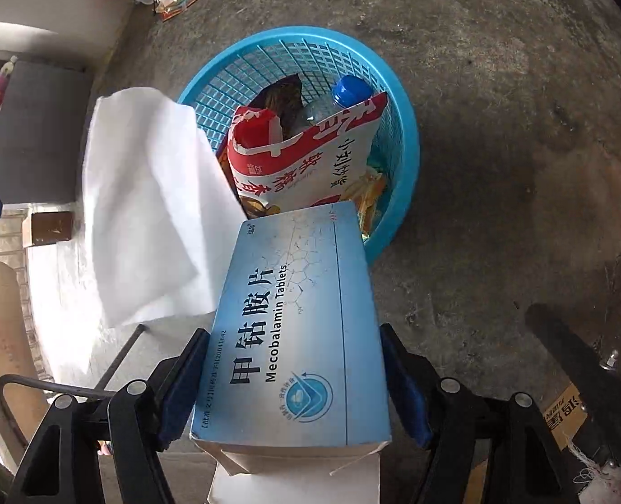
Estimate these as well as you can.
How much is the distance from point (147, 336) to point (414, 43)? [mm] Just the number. 867
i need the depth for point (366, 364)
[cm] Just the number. 8.4
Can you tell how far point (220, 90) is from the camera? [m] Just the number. 0.247
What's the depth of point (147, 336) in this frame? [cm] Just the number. 61.6
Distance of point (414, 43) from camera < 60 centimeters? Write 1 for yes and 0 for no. 1
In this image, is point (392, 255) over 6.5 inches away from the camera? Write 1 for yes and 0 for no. 1
